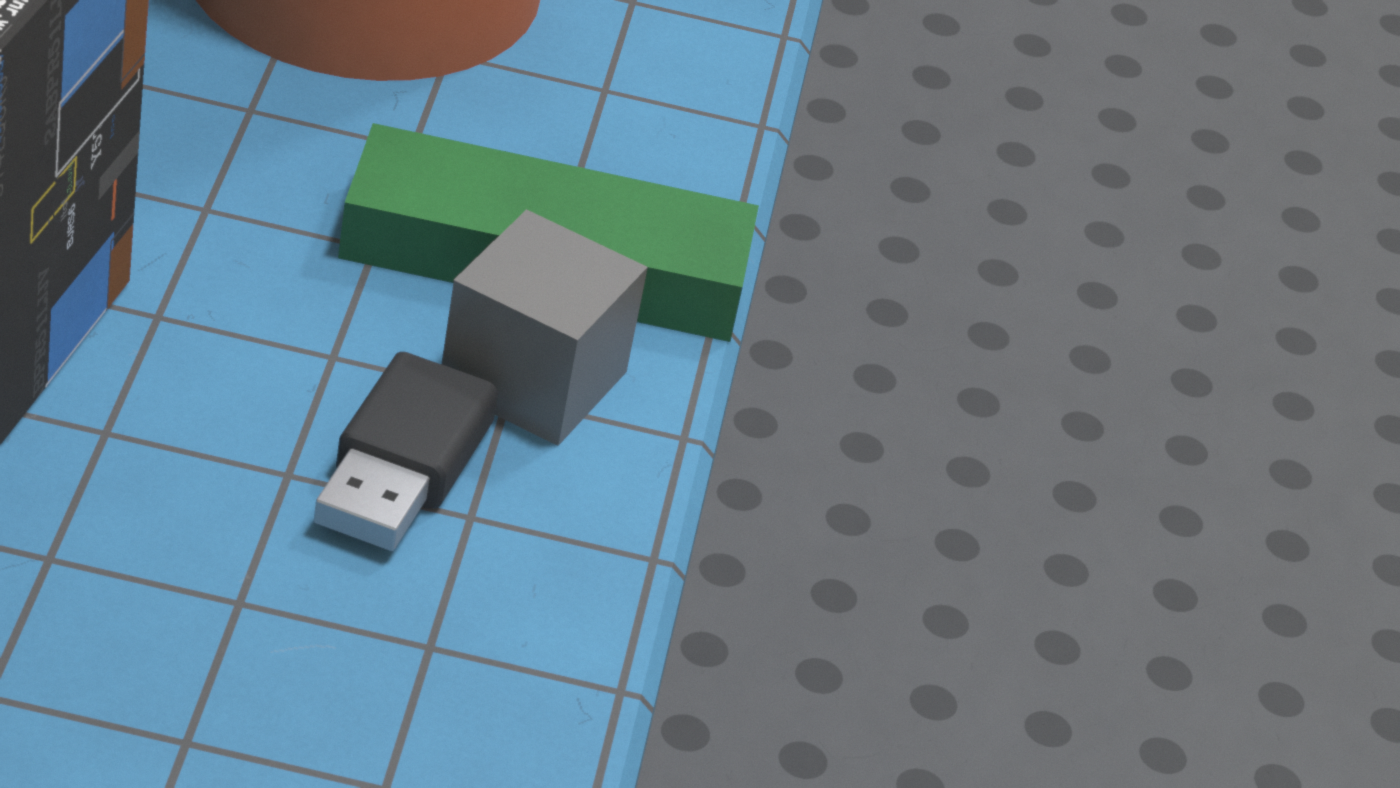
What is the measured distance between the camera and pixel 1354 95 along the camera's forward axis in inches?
81.94

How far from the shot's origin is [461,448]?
47.5 centimetres

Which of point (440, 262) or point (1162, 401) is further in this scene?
point (1162, 401)

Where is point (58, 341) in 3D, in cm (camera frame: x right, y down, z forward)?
(-9.0, -0.7, 47.9)

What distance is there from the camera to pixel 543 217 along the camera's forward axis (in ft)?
1.676

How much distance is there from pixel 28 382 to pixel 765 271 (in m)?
1.397

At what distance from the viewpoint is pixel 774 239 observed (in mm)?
1884

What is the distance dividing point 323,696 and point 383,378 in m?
0.055

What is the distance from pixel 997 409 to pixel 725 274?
4.294 feet

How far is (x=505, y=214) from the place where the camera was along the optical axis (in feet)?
1.673

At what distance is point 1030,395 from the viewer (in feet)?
5.972

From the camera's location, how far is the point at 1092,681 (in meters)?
1.667

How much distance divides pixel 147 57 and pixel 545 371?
0.102 metres

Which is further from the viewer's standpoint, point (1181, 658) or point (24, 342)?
point (1181, 658)

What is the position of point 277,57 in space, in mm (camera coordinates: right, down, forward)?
(-68, -54, 547)

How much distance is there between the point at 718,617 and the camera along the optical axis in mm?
1658

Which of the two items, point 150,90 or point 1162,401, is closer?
point 150,90
